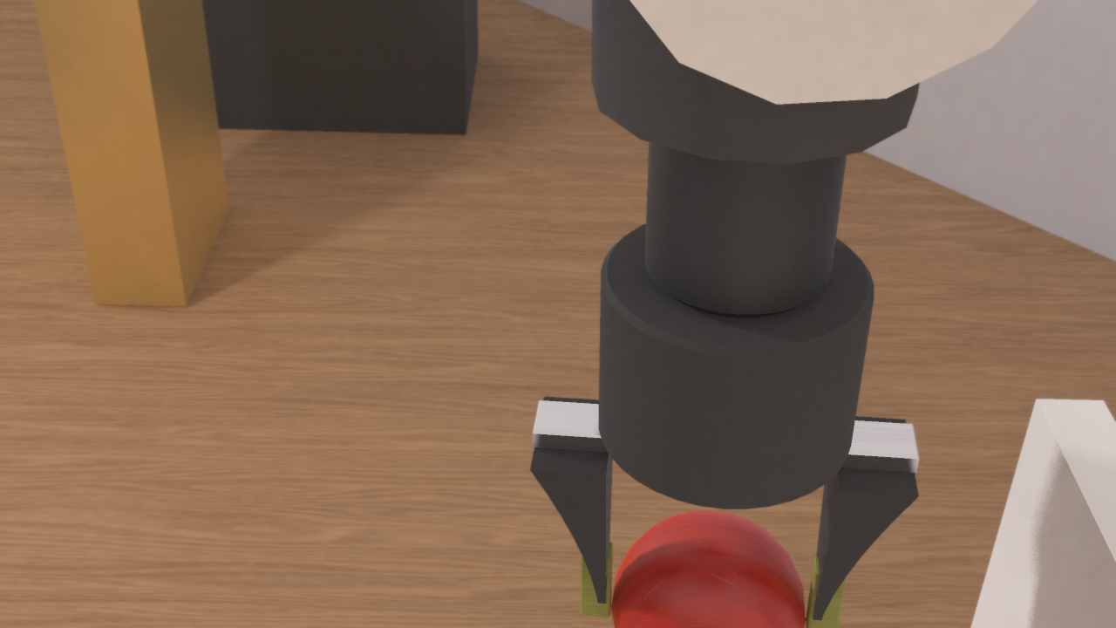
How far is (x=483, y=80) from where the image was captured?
347.3cm

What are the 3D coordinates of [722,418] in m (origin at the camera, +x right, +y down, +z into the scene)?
(0.040, 0.026, 0.324)

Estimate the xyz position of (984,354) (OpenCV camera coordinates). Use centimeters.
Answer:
(80.6, 7.7, 248.1)

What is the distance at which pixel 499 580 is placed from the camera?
6.431 ft

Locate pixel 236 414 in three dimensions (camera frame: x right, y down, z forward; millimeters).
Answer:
(-556, 174, 2273)

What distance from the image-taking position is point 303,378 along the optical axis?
236.6 centimetres

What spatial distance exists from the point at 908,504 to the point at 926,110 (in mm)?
2799

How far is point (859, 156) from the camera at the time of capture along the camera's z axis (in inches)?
124.32

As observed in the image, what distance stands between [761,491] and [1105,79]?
2.596 metres

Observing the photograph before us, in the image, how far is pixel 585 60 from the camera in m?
3.601

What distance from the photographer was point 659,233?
0.322 metres

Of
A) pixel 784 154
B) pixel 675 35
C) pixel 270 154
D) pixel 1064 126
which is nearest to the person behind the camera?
pixel 675 35

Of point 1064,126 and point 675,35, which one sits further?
point 1064,126

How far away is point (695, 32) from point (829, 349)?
0.105 meters

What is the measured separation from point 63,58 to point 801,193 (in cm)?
219.4

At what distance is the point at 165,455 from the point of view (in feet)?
7.146

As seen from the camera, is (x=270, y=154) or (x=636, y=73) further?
(x=270, y=154)

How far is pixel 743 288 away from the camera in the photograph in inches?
12.40

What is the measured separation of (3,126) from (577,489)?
3.157m

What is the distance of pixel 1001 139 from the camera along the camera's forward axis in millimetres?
2883

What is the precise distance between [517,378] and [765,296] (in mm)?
2070

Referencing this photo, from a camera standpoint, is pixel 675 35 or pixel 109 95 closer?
pixel 675 35

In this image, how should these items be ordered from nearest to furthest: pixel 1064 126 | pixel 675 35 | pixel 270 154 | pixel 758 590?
pixel 675 35 < pixel 758 590 < pixel 1064 126 < pixel 270 154
